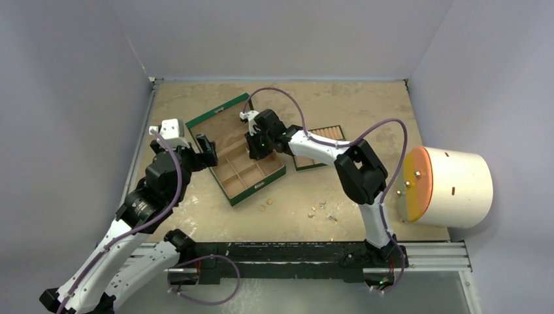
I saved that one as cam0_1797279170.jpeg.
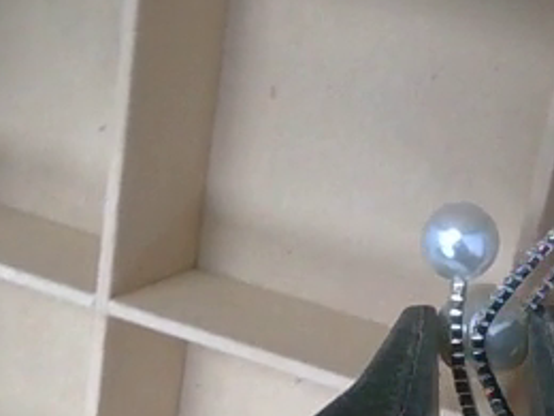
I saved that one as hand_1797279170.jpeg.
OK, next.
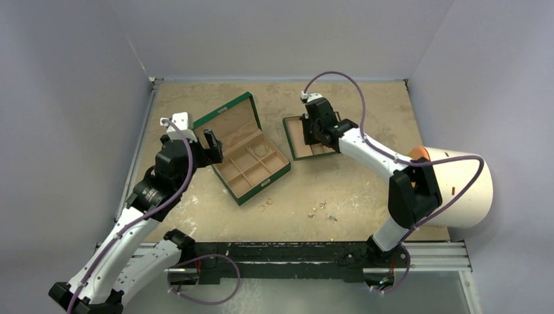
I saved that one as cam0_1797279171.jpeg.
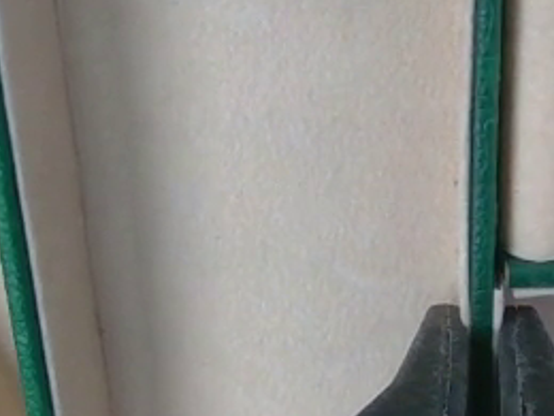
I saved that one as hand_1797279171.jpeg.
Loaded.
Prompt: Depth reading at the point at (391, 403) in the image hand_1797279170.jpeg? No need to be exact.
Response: Looking through the camera, the point at (391, 403) in the image hand_1797279170.jpeg is about 10 cm away.

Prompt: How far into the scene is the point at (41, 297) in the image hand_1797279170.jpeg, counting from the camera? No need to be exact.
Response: In camera coordinates, the point at (41, 297) in the image hand_1797279170.jpeg has a depth of 24 cm.

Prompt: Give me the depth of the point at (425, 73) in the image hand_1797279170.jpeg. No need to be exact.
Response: The point at (425, 73) in the image hand_1797279170.jpeg has a depth from the camera of 19 cm.

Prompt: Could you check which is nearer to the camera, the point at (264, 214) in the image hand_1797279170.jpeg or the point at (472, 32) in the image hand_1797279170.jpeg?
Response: Between the point at (264, 214) in the image hand_1797279170.jpeg and the point at (472, 32) in the image hand_1797279170.jpeg, the one that comes first in depth is the point at (472, 32) in the image hand_1797279170.jpeg.

